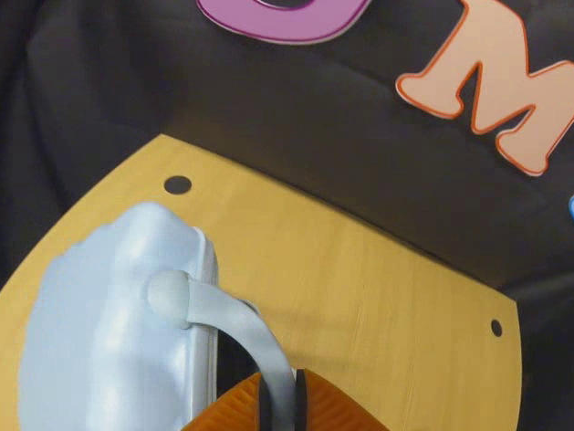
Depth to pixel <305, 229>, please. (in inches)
22.6 inches
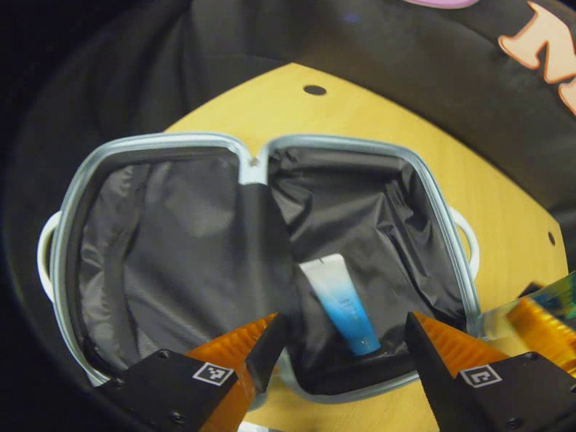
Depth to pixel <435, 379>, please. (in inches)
2.4 inches
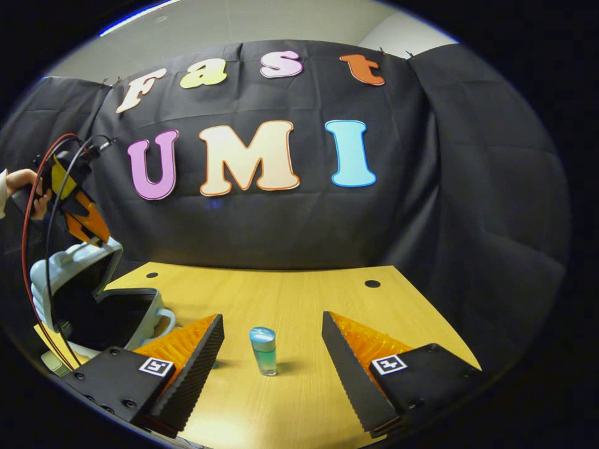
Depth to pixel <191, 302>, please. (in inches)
19.8 inches
